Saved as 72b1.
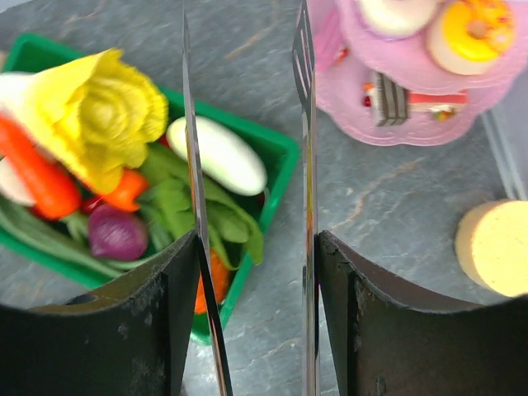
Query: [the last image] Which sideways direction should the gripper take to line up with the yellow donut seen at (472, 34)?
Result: Right
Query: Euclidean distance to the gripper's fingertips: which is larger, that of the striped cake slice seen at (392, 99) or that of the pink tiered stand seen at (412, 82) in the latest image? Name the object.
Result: The striped cake slice
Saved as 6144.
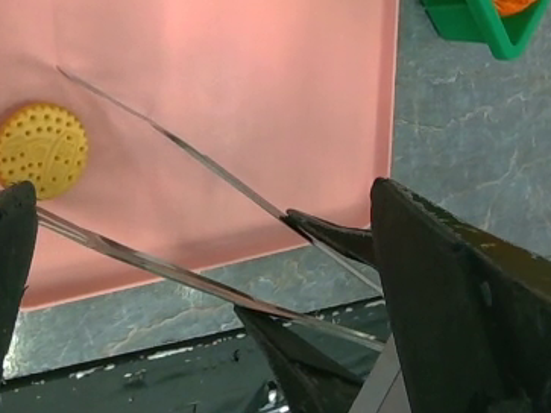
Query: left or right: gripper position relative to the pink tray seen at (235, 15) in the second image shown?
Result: Left
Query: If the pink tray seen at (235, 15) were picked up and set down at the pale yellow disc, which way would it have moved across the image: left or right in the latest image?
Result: Left
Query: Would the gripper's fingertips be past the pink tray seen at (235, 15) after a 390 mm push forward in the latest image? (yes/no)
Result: Yes
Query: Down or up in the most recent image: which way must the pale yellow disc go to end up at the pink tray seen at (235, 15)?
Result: Up
